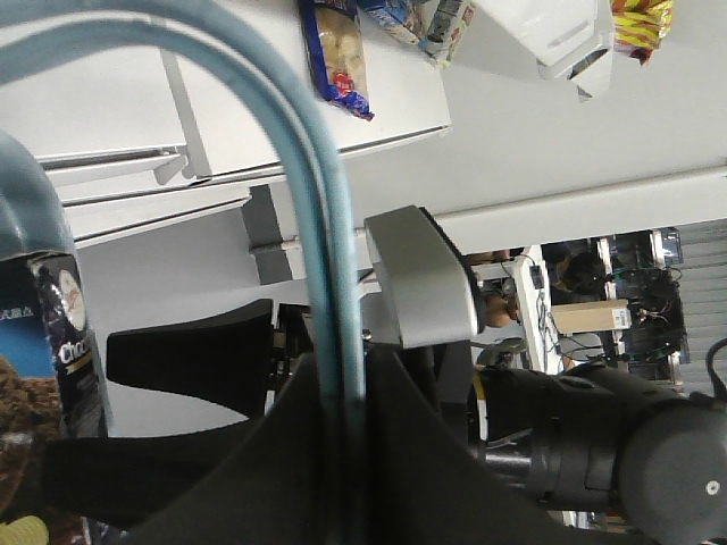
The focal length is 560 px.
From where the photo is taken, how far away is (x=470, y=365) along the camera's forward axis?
0.201 m

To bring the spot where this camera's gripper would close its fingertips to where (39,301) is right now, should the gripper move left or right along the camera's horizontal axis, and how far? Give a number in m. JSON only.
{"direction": "left", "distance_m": 0.112}

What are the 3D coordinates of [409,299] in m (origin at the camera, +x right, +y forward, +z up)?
(0.018, 0.170, -0.016)

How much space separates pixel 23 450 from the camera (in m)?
0.199

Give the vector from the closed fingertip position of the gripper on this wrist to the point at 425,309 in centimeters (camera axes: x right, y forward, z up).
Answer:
(2.2, 4.9, 1.1)

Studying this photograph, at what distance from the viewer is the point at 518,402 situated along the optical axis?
237 millimetres

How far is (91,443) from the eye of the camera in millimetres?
190

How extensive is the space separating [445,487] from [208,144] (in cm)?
43.6

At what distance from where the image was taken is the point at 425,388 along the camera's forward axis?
0.206m

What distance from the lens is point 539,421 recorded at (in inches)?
9.11

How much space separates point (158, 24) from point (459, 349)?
0.491 feet

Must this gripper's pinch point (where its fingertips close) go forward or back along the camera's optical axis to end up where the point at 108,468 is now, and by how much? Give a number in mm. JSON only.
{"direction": "forward", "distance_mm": 63}

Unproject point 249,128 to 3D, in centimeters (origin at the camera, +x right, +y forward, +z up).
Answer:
(-9.6, 52.7, 11.1)

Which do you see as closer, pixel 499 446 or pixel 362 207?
pixel 499 446

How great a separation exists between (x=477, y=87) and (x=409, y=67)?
0.293 meters

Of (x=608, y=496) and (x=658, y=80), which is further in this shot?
(x=658, y=80)

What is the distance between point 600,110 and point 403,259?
1092 mm

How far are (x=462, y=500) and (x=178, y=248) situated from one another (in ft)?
4.569

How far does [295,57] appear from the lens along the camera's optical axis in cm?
63.3

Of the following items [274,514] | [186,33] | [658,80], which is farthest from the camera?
[658,80]

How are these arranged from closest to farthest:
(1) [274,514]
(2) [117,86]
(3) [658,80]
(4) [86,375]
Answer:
(1) [274,514], (4) [86,375], (2) [117,86], (3) [658,80]

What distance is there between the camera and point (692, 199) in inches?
43.85

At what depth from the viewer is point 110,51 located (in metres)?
0.397

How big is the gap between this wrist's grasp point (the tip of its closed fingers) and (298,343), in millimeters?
151

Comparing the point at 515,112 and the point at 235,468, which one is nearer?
the point at 235,468

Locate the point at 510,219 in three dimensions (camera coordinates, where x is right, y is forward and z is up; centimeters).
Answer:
(36.3, 126.9, 6.1)

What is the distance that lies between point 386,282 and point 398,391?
0.085 m
